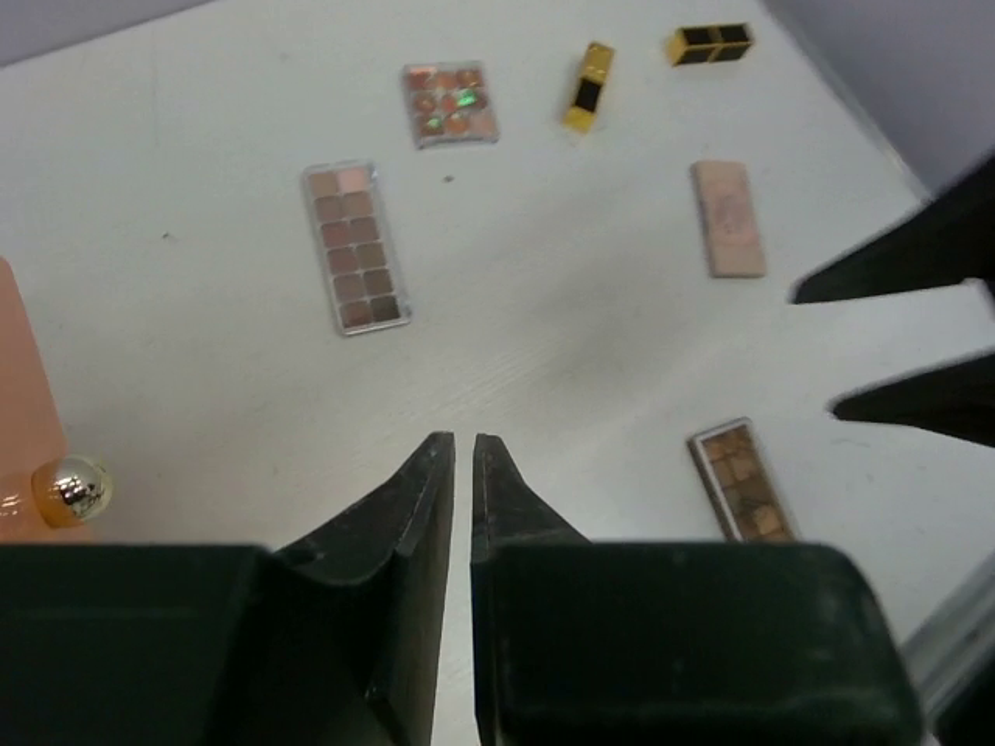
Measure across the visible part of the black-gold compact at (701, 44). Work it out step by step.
True size ≈ 7.7 cm
Edges: (665, 47), (751, 40)
Apparent size = √((751 - 665)² + (47 - 40)²) = 86 px
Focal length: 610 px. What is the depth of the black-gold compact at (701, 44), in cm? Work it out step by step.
Depth = focal length · true size / apparent size = 610 · 7.7 / 86 = 54.6 cm
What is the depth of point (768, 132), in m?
0.551
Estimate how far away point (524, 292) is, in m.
0.462
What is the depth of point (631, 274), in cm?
48.4
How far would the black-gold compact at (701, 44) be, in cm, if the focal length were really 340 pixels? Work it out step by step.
Depth = focal length · true size / apparent size = 340 · 7.7 / 86 = 30.4 cm
